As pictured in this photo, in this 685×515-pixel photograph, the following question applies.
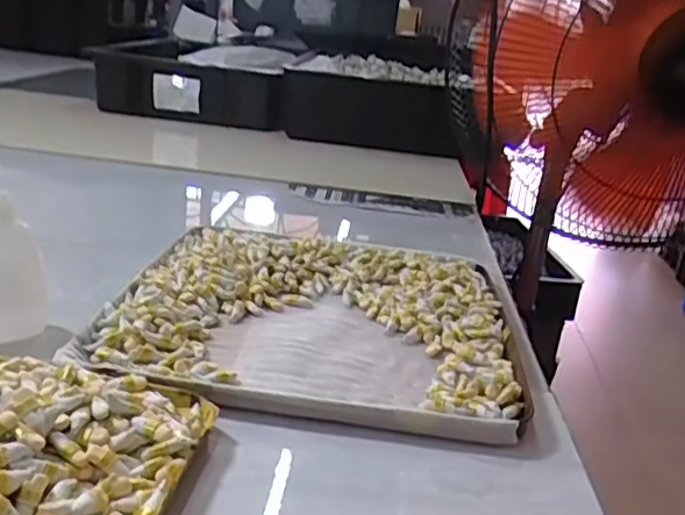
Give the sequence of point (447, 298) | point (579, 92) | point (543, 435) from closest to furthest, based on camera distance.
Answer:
point (543, 435), point (447, 298), point (579, 92)

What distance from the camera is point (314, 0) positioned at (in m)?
1.420

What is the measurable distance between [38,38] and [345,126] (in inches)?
34.71

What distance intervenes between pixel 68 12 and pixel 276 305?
1.271 meters

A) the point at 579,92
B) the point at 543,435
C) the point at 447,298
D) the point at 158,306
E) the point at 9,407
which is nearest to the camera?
the point at 9,407

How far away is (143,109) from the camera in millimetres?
993

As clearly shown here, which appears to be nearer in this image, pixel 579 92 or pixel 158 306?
pixel 158 306

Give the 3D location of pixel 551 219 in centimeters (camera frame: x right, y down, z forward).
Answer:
(26.2, -4.8, 84.2)

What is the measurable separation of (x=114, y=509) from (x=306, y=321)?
0.630ft

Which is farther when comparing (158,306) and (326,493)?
(158,306)

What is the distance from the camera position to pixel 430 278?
48.5cm

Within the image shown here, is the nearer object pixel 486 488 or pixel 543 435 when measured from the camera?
pixel 486 488

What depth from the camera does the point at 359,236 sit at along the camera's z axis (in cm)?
72.2

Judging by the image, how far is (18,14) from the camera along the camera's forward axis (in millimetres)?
1424

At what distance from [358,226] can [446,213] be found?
9.3 cm

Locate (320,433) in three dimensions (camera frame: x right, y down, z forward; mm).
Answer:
(-11, 84, 320)

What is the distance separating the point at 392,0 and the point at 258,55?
428 mm

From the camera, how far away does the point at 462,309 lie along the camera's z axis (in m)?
0.445

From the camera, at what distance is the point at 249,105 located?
0.973m

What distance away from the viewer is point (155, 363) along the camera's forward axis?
1.133ft

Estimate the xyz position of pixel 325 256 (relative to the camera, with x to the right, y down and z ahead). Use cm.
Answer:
(-1.3, -0.1, 50.9)

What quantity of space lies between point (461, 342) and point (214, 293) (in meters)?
0.158

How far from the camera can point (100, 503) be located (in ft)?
0.788
